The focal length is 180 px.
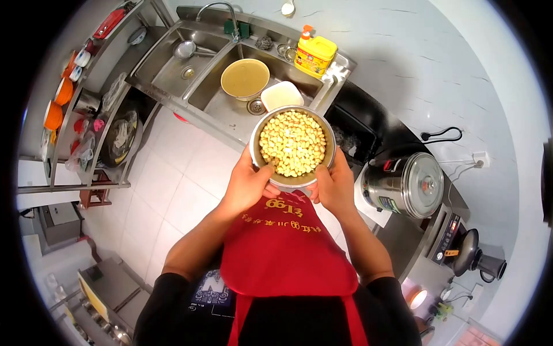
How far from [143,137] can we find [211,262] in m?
1.620

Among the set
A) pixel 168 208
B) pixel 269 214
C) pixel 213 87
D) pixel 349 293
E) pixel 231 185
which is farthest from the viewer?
pixel 168 208

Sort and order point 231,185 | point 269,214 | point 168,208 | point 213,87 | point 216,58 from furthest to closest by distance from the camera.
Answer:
point 168,208 > point 213,87 > point 216,58 > point 269,214 > point 231,185

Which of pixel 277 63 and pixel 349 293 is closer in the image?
pixel 349 293

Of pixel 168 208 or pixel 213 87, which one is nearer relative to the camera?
pixel 213 87

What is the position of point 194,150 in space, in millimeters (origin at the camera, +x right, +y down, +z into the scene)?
(-779, -271, 1349)

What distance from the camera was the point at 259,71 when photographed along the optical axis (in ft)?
2.365

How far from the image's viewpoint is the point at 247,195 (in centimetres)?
30.1

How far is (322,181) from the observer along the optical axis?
1.025ft

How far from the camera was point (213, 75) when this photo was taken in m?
0.716

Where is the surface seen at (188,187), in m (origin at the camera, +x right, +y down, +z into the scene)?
(-0.884, 0.042, 1.420)

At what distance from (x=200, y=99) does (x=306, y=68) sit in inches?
21.13

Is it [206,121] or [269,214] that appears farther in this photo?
[206,121]

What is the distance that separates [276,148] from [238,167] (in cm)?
8.8

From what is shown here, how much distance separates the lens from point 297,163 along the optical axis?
366 mm

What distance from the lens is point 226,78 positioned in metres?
0.731

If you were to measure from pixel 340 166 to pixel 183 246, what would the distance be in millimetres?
338

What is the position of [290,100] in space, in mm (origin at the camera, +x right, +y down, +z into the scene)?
(20, -415, 836)

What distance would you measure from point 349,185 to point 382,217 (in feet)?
3.989

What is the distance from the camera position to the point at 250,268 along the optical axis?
0.755ft

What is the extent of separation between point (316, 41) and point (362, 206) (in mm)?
1118

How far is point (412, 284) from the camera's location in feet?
2.542

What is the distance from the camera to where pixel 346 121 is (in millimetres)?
1104
